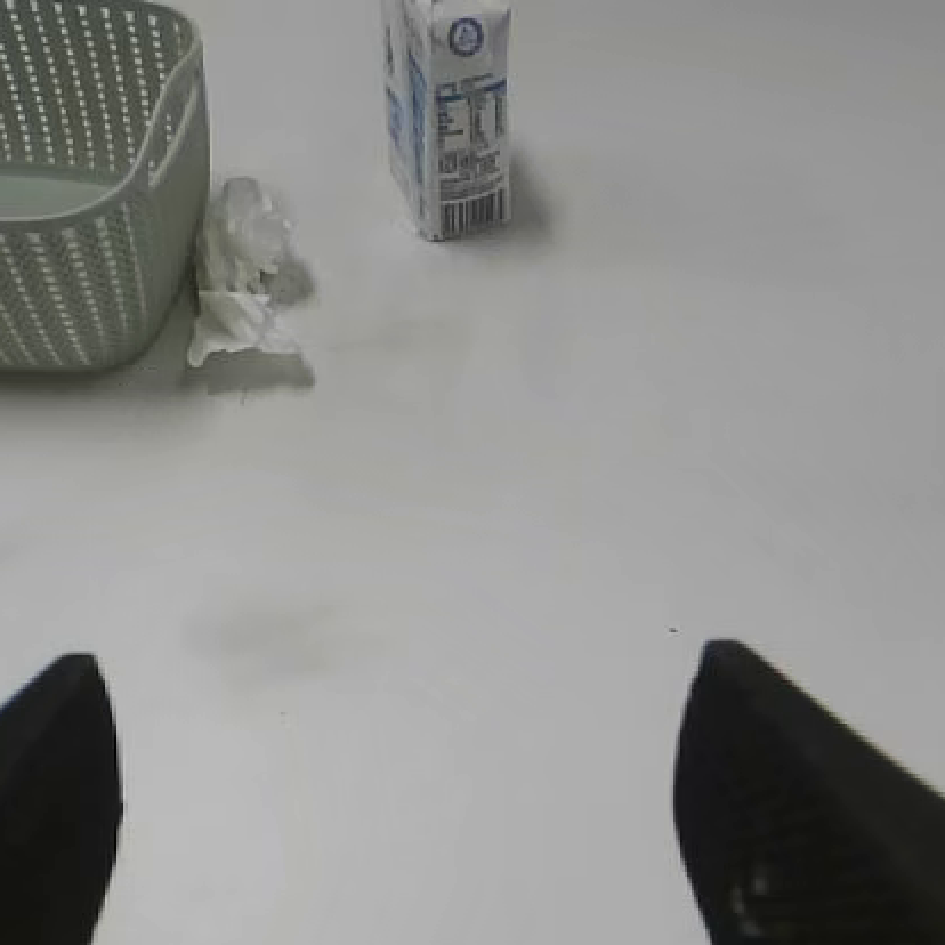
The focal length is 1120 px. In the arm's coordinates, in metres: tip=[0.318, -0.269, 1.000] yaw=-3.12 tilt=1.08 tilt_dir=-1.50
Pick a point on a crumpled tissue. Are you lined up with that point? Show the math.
Crumpled tissue: at (238, 275)
Going straight down, the gripper lands: below the image
Offset right in the image ≈ -0.081 m
Offset up in the image ≈ 0.312 m
Image right, in the arm's axes = (cos(yaw), sin(yaw)) = (cos(-3.12), sin(-3.12)) = (-1.000, -0.022)
Image up, in the arm's axes = (-sin(yaw), cos(yaw)) = (0.022, -1.000)
Move = offset right × image right + offset up × image up = -0.081 × (-1.000, -0.022) + 0.312 × (0.022, -1.000) = (0.088, -0.310) m
Target = tip + move = (0.318, -0.269) + (0.088, -0.310) = (0.406, -0.579) m
Distance to move = √(0.088² + (-0.310)²) = 0.322 m
Lined up (within 0.02 m)? 0.322 ≥ 0.02, so no
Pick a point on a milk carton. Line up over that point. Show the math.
Milk carton: at (448, 117)
Going straight down, the gripper lands: below the image
Offset right in the image ≈ 0.011 m
Offset up in the image ≈ 0.345 m
Image right, in the arm's axes = (cos(yaw), sin(yaw)) = (cos(-3.12), sin(-3.12)) = (-1.000, -0.022)
Image up, in the arm's axes = (-sin(yaw), cos(yaw)) = (0.022, -1.000)
Move = offset right × image right + offset up × image up = 0.011 × (-1.000, -0.022) + 0.345 × (0.022, -1.000) = (-0.003, -0.345) m
Target = tip + move = (0.318, -0.269) + (-0.003, -0.345) = (0.315, -0.614) m
Distance to move = √((-0.003)² + (-0.345)²) = 0.345 m
Lined up to begin with (within 0.02 m)? 0.345 ≥ 0.02, so no
